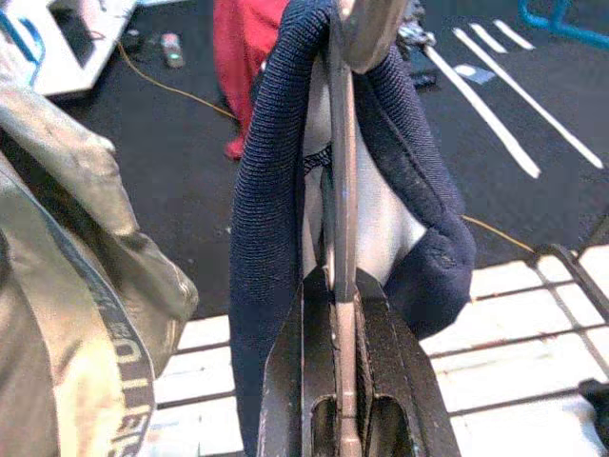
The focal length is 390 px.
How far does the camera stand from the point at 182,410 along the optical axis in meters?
0.85

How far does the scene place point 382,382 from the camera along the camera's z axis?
6.8 cm

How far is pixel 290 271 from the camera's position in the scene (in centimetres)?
11.6

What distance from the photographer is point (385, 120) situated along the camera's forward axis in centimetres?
10.5

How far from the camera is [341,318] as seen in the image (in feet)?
0.27

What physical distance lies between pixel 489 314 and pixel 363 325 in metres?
0.96

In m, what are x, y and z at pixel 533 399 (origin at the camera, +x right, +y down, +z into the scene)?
(0.479, 0.363, 0.798)

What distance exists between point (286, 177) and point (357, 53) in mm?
42

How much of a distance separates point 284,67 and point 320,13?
13 mm

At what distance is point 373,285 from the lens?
8.9 centimetres

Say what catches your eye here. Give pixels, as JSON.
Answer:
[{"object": "grey hanger", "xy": [343, 218]}]

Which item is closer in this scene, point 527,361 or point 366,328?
point 366,328

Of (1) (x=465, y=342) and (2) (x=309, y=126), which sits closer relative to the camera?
(2) (x=309, y=126)

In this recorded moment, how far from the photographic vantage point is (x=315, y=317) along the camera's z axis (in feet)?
0.26

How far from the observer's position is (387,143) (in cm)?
10.9

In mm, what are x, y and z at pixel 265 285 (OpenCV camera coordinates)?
(-11, 18, 118)

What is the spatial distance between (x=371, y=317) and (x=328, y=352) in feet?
0.04

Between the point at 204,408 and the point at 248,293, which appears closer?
the point at 248,293
